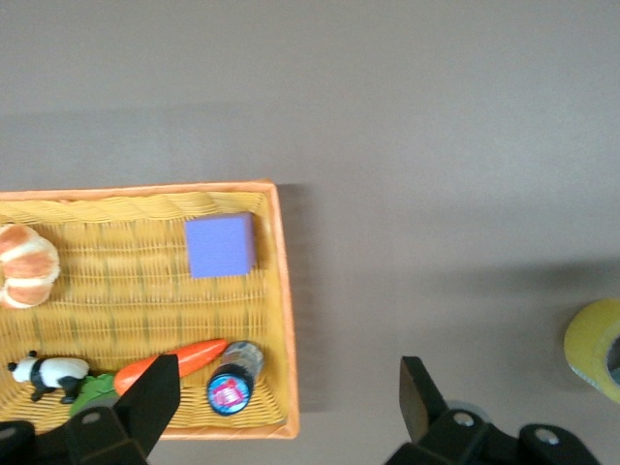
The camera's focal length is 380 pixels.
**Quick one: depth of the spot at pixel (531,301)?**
around 45.4 cm

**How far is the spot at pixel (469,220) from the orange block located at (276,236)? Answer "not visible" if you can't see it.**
not visible

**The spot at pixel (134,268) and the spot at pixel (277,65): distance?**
around 29.7 cm

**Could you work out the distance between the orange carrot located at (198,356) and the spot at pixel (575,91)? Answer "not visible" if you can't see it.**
around 53.4 cm

